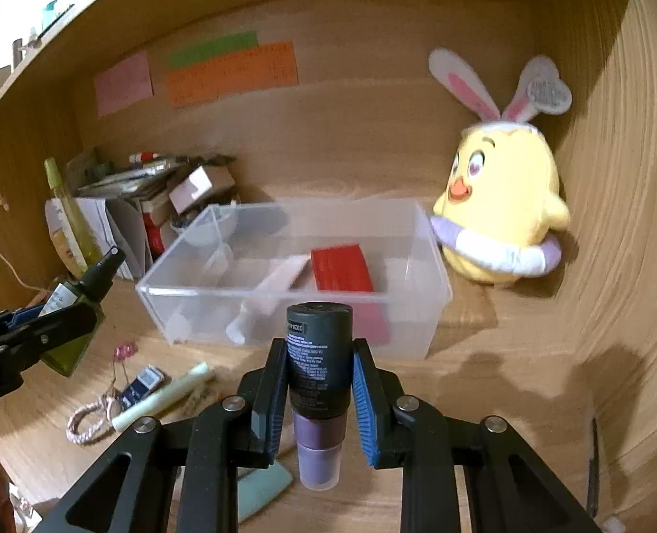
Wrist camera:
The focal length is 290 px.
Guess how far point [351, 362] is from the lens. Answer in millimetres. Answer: 109
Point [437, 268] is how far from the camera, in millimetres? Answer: 218
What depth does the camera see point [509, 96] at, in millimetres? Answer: 277
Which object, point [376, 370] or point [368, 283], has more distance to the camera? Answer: point [368, 283]
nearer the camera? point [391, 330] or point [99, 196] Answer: point [391, 330]
